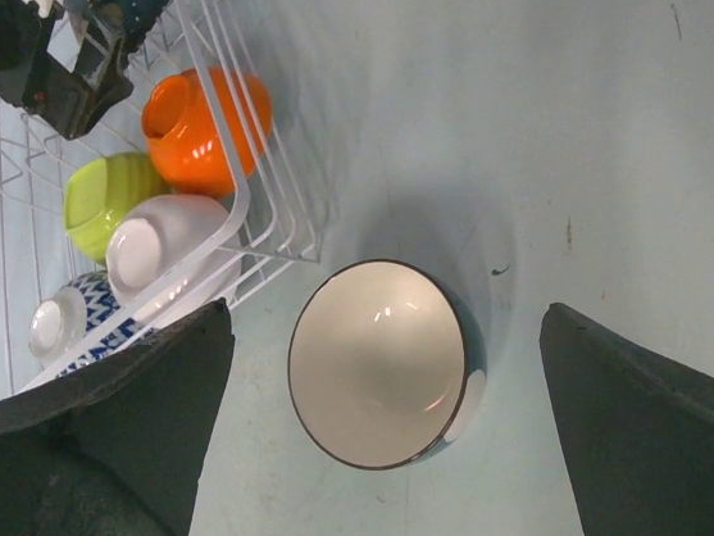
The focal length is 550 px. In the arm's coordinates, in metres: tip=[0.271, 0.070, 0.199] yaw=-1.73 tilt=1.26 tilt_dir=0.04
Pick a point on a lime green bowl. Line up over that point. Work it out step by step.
Lime green bowl: at (116, 181)
Where the gripper would land: (567, 374)
Offset right in the image ≈ -0.332 m
Offset up in the image ≈ 0.165 m
Image right, in the arm's axes = (cos(yaw), sin(yaw)) = (cos(-1.73), sin(-1.73)) = (-0.159, -0.987)
Image up, in the arm's axes = (-sin(yaw), cos(yaw)) = (0.987, -0.159)
Move = offset right · image right + offset up · image up = -0.332 · (-0.159, -0.987) + 0.165 · (0.987, -0.159) = (0.216, 0.301) m
Target = tip + move = (0.271, 0.070) + (0.216, 0.301) = (0.487, 0.371) m
Length of the move = √(0.216² + 0.301²) = 0.370 m
Lined up already (within 0.02 m)? 0.370 ≥ 0.02, so no
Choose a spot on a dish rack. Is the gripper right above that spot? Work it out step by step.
Dish rack: at (267, 194)
Where the gripper would land: (567, 374)
Offset right in the image ≈ -0.230 m
Offset up in the image ≈ 0.158 m
Image right, in the arm's axes = (cos(yaw), sin(yaw)) = (cos(-1.73), sin(-1.73)) = (-0.159, -0.987)
Image up, in the arm's axes = (-sin(yaw), cos(yaw)) = (0.987, -0.159)
Move = offset right · image right + offset up · image up = -0.230 · (-0.159, -0.987) + 0.158 · (0.987, -0.159) = (0.193, 0.202) m
Target = tip + move = (0.271, 0.070) + (0.193, 0.202) = (0.464, 0.272) m
Length of the move = √(0.193² + 0.202²) = 0.279 m
Lined up (within 0.02 m)? 0.279 ≥ 0.02, so no
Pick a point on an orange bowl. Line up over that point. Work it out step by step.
Orange bowl: at (176, 118)
Where the gripper would land: (567, 374)
Offset right in the image ≈ -0.252 m
Offset up in the image ≈ 0.195 m
Image right, in the arm's axes = (cos(yaw), sin(yaw)) = (cos(-1.73), sin(-1.73)) = (-0.159, -0.987)
Image up, in the arm's axes = (-sin(yaw), cos(yaw)) = (0.987, -0.159)
Move = offset right · image right + offset up · image up = -0.252 · (-0.159, -0.987) + 0.195 · (0.987, -0.159) = (0.233, 0.218) m
Target = tip + move = (0.271, 0.070) + (0.233, 0.218) = (0.504, 0.288) m
Length of the move = √(0.233² + 0.218²) = 0.319 m
Lined up already (within 0.02 m)? 0.319 ≥ 0.02, so no
